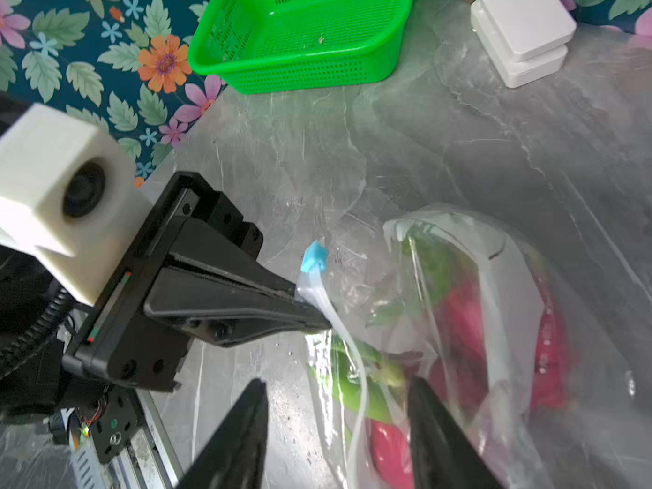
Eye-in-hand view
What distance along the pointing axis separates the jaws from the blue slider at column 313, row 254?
6.8 cm.

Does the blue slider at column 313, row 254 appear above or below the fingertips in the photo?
Above.

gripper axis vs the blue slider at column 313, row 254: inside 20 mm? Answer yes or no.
Yes.

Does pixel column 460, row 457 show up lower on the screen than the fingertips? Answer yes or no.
Yes.

